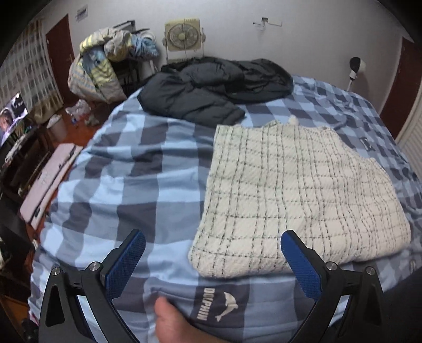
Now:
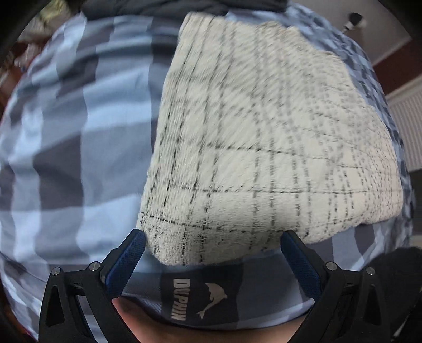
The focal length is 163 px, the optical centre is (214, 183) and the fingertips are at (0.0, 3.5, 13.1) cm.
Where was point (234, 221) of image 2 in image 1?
[241, 251]
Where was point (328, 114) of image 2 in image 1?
[313, 186]
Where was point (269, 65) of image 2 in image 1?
[271, 160]
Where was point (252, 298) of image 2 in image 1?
[255, 311]
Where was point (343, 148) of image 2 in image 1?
[326, 207]
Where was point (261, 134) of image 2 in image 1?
[260, 209]
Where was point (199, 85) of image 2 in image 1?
[226, 182]
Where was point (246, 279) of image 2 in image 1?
[251, 295]
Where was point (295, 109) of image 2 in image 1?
[287, 189]
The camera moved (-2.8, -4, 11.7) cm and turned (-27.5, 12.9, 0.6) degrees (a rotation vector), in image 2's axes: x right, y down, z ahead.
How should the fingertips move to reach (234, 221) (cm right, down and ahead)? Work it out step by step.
Match in image 1: (241, 251)
Lens distortion: too large to triangulate
Depth by eye ≈ 11.9 cm
Right of the camera = (x − centre x) × depth / focal length = (234 − 214) × 11.9 / 163 = 1.5 cm
Down from the camera = (y − centre y) × depth / focal length = (221 − 183) × 11.9 / 163 = 2.8 cm
From the fingertips = (right, down, depth) − fingertips = (1.5, 2.8, 11.9) − (0.0, 3.5, 13.1) = (1.5, -0.7, -1.2) cm
Between the fingers? yes
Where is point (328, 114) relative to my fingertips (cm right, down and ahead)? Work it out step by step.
Match in image 1: (313, 186)
Lens distortion: too large to triangulate
Depth by eye ≈ 16.7 cm
Right of the camera ≈ 15.5 cm
Down from the camera ≈ -9.3 cm
From the fingertips = (right, down, depth) − fingertips = (15.5, -9.3, 16.7) − (0.0, 3.5, 13.1) = (15.5, -12.8, 3.6) cm
Between the fingers? no
